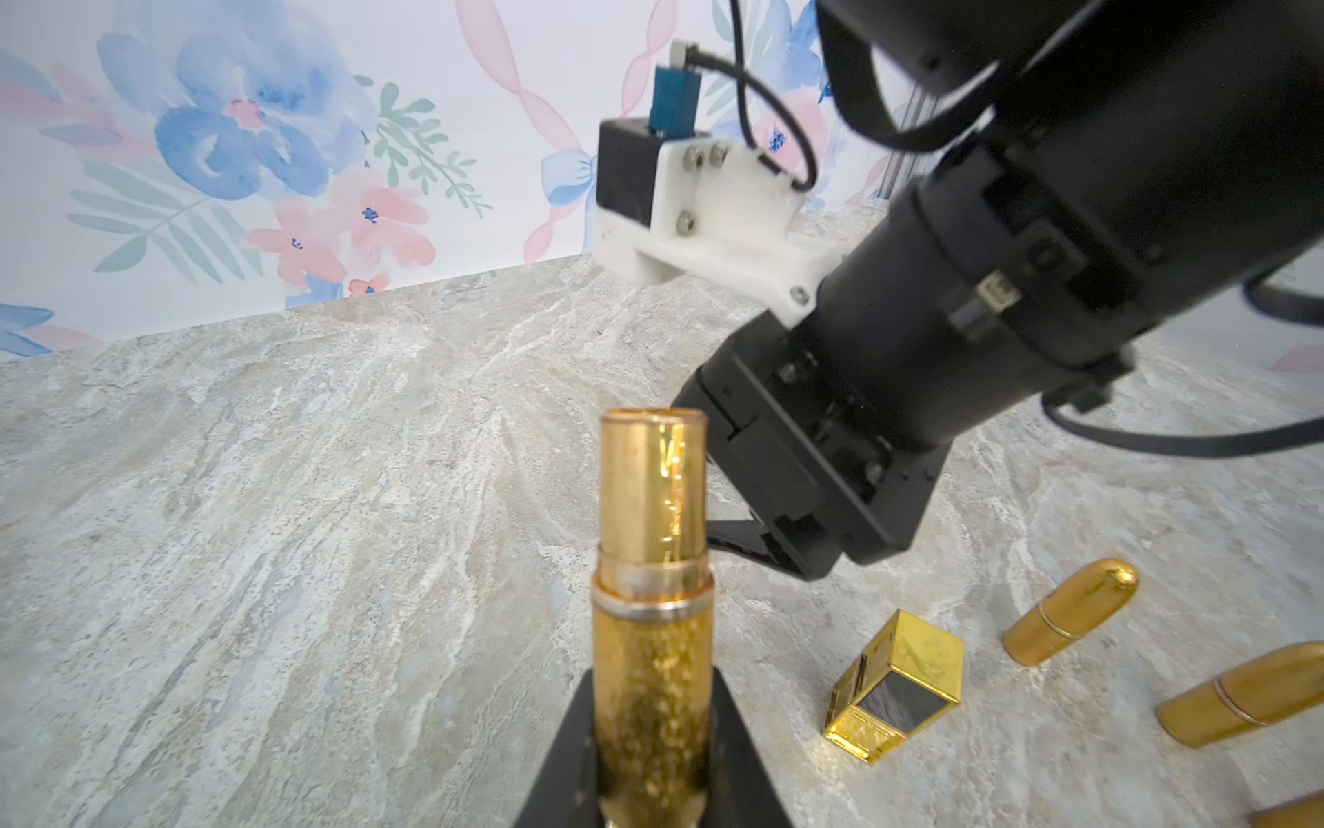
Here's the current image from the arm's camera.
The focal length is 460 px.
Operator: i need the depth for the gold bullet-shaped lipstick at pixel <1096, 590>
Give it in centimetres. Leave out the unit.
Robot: 20.0
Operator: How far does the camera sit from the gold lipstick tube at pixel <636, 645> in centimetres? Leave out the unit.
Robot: 6.5
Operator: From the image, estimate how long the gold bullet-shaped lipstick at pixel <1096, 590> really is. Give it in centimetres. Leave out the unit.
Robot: 7.2
